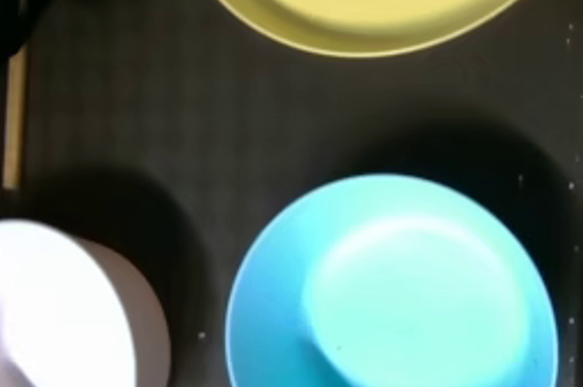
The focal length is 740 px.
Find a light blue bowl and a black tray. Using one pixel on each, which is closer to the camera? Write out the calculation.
Light blue bowl: pixel (390, 319), depth: about 29.9 cm
Black tray: pixel (194, 121), depth: about 33.0 cm
Comparison: 29.9 < 33.0
Closer to the camera: light blue bowl
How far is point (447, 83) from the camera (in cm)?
29.2
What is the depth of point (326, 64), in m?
0.308
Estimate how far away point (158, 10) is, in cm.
33.3
